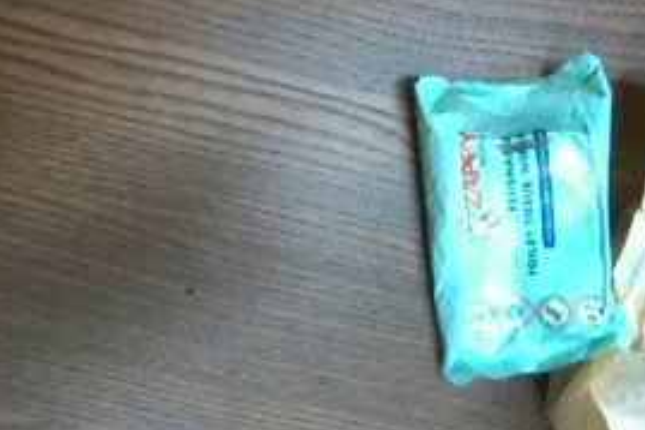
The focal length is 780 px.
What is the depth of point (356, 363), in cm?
33.4
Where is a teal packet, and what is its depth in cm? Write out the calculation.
Pixel: (516, 133)
Endpoints: (512, 81), (538, 371)
Apparent size = sqrt((538 - 512)**2 + (371 - 81)**2) = 291 px
Real size ~ 11.9 cm
Distance = focal length * real size / apparent size = 780 * 11.9 / 291 = 31.9 cm
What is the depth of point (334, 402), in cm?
33.4
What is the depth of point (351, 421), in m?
0.336
